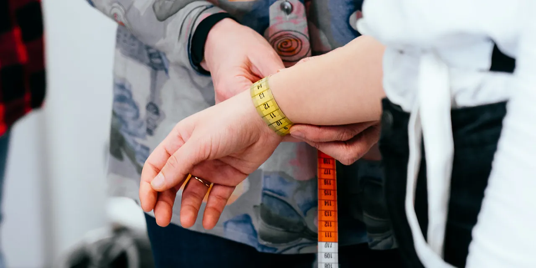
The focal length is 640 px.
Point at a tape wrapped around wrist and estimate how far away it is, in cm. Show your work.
Position in the image: (269, 107)
Edges: (255, 82), (285, 134)
Size in the image = √((285 - 255)² + (134 - 82)²) = 60 px
Physical size ≈ 5.8 cm
Depth = focal length · physical size / size in the image = 640 · 5.8 / 60 = 61.9 cm
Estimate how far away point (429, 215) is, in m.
0.460
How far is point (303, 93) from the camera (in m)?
0.581
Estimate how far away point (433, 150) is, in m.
0.451
